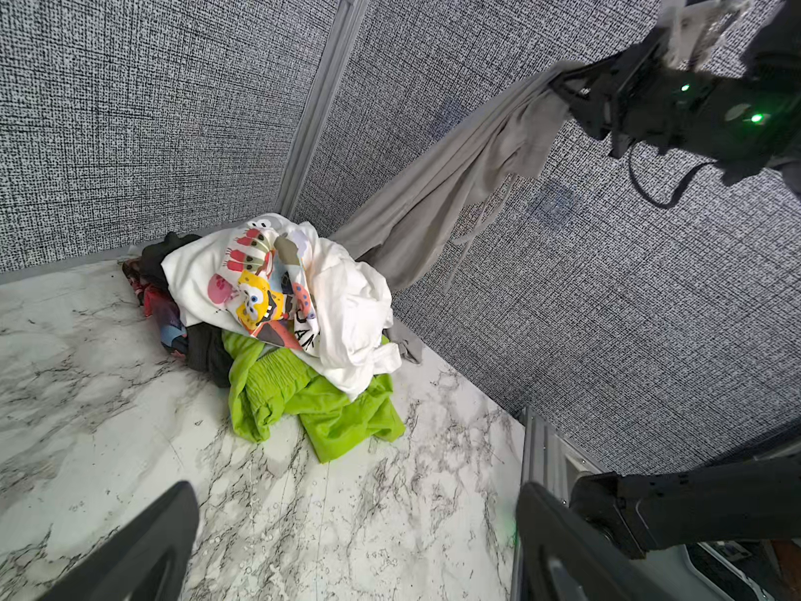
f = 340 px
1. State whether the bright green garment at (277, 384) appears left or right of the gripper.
Left.
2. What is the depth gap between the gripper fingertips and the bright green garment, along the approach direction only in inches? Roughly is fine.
Approx. 10 inches.
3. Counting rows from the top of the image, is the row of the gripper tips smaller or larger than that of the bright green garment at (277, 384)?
Larger.
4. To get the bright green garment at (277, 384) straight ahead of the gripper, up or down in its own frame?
Down.
